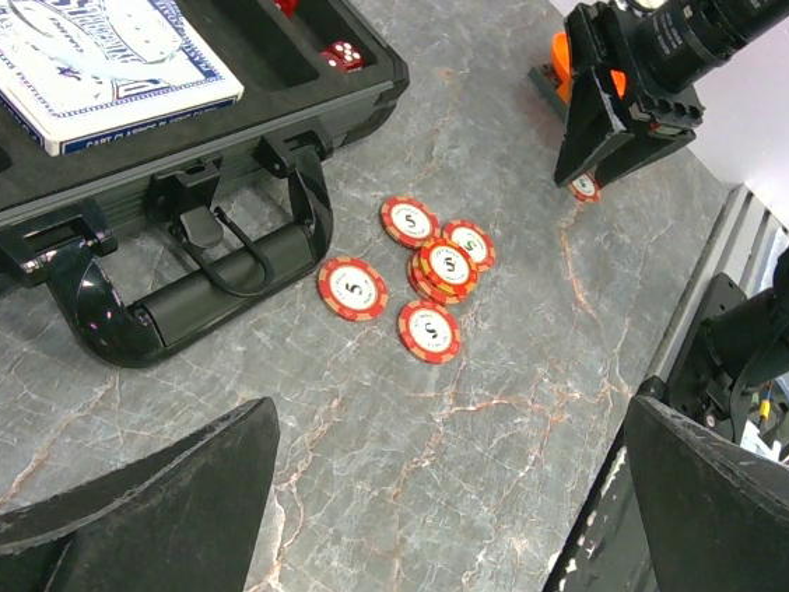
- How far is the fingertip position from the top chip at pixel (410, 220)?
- 24.4 cm
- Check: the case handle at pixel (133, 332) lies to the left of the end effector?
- Yes
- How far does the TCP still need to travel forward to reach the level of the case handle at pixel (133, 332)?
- 7.2 cm
